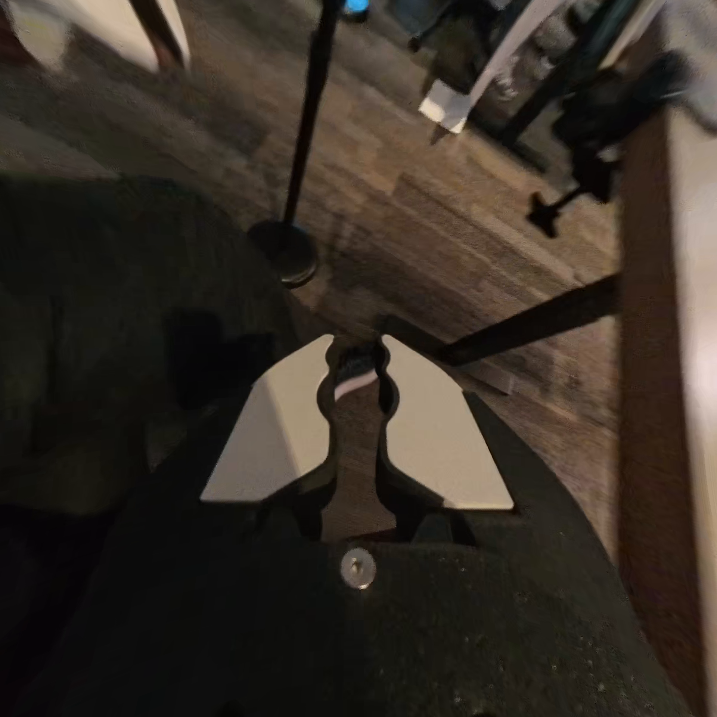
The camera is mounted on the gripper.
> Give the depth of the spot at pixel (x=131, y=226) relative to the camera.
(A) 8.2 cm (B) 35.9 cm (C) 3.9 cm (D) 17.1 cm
(D) 17.1 cm
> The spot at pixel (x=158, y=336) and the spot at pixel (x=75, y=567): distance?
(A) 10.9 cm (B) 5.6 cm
(A) 10.9 cm
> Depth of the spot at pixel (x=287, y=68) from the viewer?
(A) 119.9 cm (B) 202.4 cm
(A) 119.9 cm
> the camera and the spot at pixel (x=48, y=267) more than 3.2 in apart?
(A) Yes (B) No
(A) Yes
